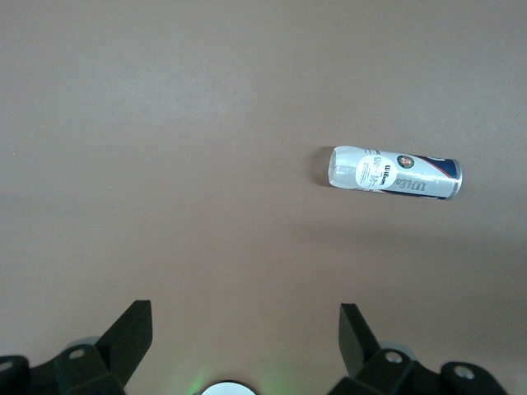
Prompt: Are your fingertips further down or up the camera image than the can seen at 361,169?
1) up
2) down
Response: 2)

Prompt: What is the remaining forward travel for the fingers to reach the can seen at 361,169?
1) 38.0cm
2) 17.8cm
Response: 1)

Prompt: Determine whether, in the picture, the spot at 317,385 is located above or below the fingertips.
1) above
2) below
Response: 2)

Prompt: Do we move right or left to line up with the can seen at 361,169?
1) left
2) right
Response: 2)

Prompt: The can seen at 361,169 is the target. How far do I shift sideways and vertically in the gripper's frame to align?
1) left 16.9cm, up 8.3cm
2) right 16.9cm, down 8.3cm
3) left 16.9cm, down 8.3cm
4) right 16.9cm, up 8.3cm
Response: 4)

